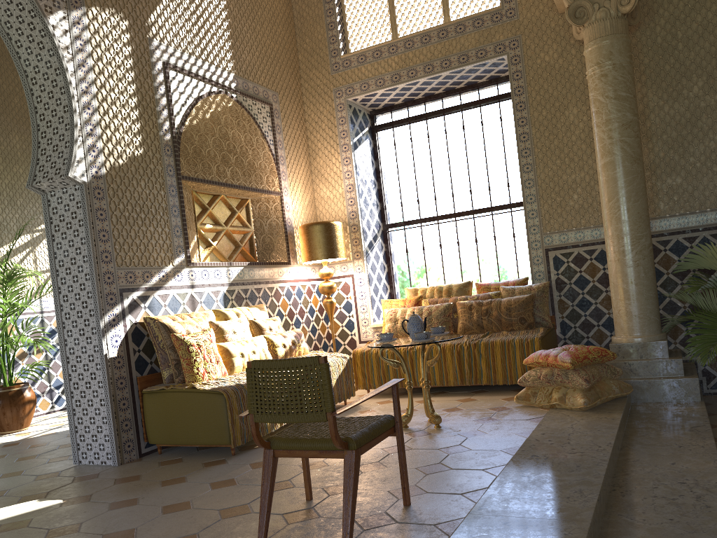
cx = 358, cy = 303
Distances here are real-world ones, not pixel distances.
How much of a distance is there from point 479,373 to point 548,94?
170 inches

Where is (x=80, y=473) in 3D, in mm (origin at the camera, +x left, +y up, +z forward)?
(2984, -1817, 6646)

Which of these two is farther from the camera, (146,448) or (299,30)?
(299,30)

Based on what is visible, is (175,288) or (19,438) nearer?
(175,288)

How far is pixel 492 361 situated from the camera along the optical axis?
857 cm

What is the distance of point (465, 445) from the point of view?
19.6ft

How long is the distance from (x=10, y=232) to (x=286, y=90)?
18.7 ft

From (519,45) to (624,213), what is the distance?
3230 millimetres

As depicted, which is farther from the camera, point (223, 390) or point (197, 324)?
point (197, 324)

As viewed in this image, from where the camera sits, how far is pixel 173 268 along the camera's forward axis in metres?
7.83

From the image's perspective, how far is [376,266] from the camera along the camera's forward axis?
36.9ft

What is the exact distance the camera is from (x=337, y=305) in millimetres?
11119

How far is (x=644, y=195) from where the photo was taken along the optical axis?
8113mm

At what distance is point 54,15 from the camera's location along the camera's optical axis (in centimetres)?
661

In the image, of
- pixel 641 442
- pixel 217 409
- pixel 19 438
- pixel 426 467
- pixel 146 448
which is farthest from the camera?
pixel 19 438

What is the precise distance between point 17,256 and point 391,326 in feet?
23.3

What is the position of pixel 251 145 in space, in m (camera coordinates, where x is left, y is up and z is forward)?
(1.66, 2.45, 9.61)

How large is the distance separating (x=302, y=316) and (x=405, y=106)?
4.30 metres

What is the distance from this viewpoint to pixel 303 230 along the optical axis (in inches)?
395

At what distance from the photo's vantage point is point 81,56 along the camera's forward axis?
687 cm

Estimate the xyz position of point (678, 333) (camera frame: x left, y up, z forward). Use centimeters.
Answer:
(-451, -42, 872)

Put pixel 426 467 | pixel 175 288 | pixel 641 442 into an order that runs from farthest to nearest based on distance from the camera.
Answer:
pixel 175 288 → pixel 641 442 → pixel 426 467

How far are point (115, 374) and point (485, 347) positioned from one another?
4789mm
